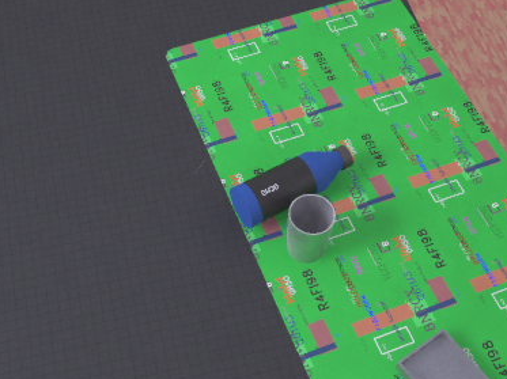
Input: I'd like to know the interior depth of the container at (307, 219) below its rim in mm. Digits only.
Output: 76
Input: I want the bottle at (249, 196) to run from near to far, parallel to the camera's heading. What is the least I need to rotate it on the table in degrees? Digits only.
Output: 56
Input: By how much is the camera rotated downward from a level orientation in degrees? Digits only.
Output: 58
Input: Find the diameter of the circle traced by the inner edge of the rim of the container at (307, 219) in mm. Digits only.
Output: 51
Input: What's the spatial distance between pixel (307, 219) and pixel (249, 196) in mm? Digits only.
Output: 79
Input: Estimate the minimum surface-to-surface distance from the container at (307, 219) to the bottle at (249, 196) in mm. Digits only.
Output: 21
